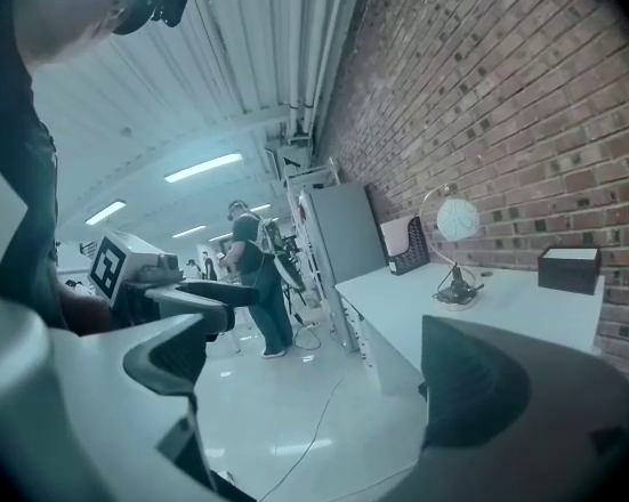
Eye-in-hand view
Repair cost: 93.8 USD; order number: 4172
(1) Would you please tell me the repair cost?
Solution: 93.8 USD
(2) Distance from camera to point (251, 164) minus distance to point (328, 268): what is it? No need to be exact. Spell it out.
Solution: Five feet.
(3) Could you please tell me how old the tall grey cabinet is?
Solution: Sorry, the photo can't show its age.
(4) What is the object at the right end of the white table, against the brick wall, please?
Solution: It is a dark, box-shaped object with a pale front panel.
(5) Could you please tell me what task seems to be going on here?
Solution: Operating hand-held robot grippers
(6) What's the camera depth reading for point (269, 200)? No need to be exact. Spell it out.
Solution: Twelve feet.
